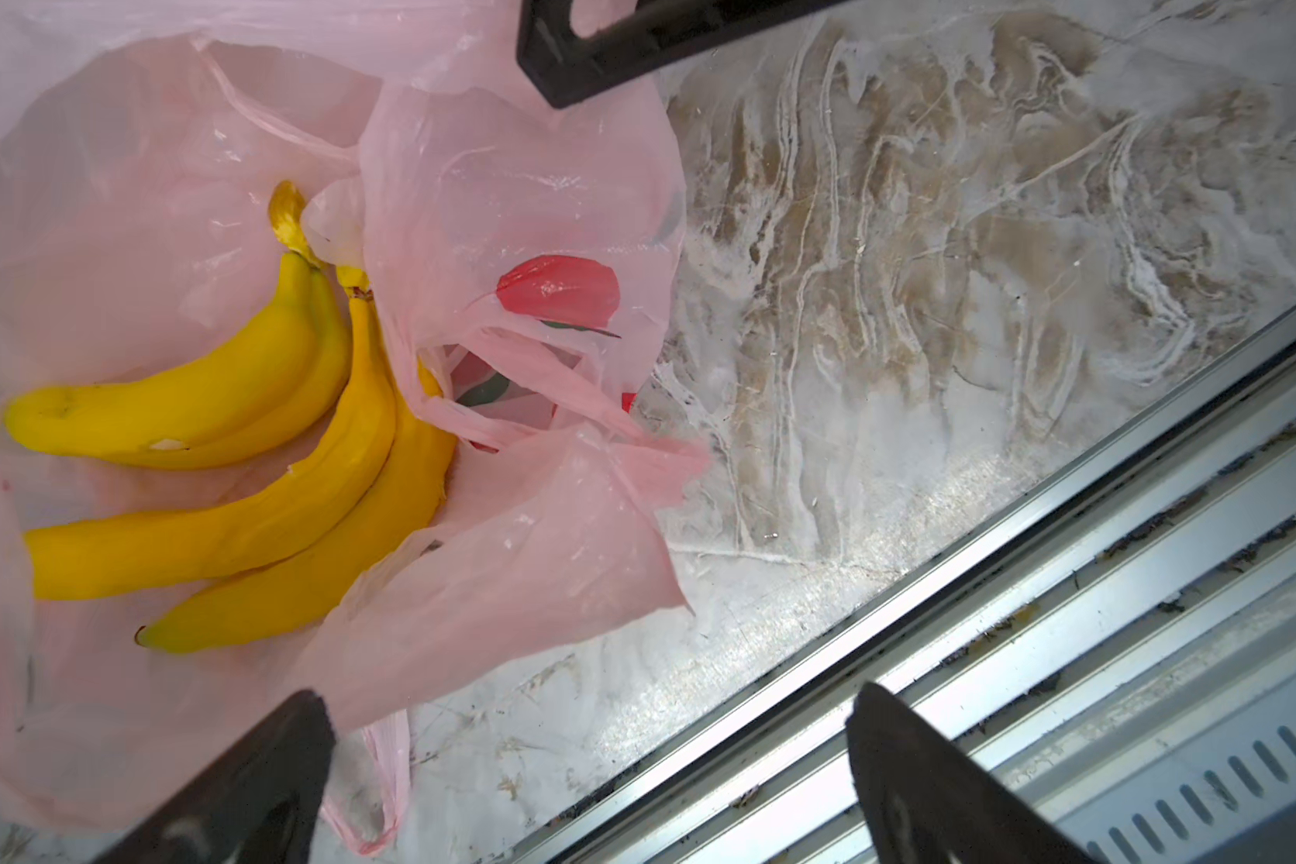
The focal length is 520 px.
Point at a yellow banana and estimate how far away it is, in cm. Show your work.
Location: (191, 404)
Edge pixels: (52, 454), (312, 314)
Size in the image = √((312 − 52)² + (454 − 314)²) = 295 px
Physical size ≈ 12.5 cm
Distance from the camera = focal length × physical size ÷ size in the image = 520 × 12.5 ÷ 295 = 22.0 cm
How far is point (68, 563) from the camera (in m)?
0.213
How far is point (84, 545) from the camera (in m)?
0.216
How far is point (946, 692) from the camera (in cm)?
24.2
